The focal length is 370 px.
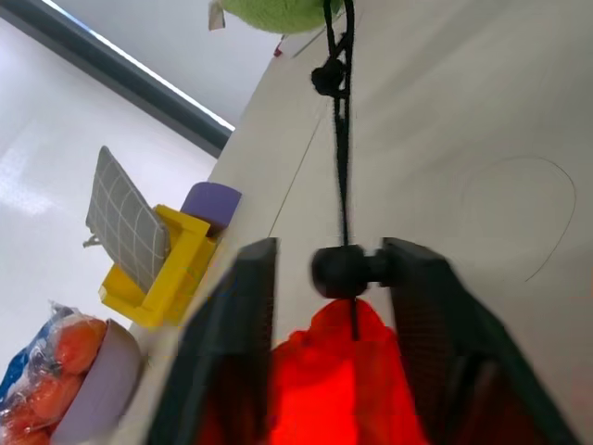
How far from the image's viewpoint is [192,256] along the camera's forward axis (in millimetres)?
412

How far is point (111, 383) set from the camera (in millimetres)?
387

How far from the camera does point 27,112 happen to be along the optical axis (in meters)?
0.894

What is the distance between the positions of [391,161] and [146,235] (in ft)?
1.067

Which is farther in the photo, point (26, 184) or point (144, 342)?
point (26, 184)

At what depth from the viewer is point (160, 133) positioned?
1052 mm

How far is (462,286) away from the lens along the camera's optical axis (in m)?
0.077

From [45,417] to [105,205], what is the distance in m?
0.266

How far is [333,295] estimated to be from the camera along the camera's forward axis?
0.101m

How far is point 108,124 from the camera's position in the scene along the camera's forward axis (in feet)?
3.227

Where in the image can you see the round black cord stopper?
(338, 270)

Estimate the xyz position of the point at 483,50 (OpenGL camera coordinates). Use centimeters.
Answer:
(10.3, 9.6, -19.9)

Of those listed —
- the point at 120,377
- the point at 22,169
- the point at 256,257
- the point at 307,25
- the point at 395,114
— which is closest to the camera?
the point at 256,257

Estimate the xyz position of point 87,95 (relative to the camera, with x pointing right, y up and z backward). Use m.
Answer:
(-0.552, 0.341, -0.966)

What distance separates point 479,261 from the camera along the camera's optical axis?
13.2 cm

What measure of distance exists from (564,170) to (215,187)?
40.0 centimetres

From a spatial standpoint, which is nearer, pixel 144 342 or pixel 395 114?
pixel 395 114

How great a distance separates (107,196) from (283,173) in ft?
0.871
